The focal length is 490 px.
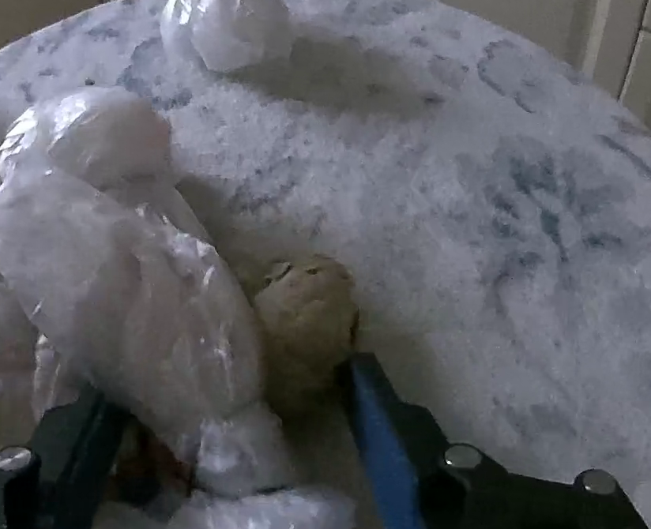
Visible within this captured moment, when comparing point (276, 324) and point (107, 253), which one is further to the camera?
point (276, 324)

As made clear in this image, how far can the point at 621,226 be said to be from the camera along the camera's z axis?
0.152 m

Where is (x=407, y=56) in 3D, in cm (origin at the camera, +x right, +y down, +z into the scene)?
(4.1, -9.5, 21.0)

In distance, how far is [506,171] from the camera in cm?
17.0

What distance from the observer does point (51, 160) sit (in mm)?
111

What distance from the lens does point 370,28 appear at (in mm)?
225

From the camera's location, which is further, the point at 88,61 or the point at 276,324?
the point at 88,61

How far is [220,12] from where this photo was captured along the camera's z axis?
0.587 feet

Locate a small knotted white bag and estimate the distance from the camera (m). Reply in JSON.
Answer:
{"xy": [237, 28], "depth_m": 0.182}

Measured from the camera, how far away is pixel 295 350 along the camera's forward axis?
11.6 cm

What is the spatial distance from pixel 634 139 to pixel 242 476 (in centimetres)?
19.3

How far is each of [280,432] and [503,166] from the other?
0.125 metres

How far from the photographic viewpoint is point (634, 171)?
16.4cm

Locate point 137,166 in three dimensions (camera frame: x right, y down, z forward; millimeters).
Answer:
(-51, -27, 125)

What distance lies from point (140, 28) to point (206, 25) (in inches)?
3.96

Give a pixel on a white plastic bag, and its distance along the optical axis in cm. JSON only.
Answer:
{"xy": [158, 320], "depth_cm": 9.8}

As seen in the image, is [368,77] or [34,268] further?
[368,77]

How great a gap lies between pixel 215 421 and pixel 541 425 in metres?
0.089

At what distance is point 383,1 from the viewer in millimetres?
239
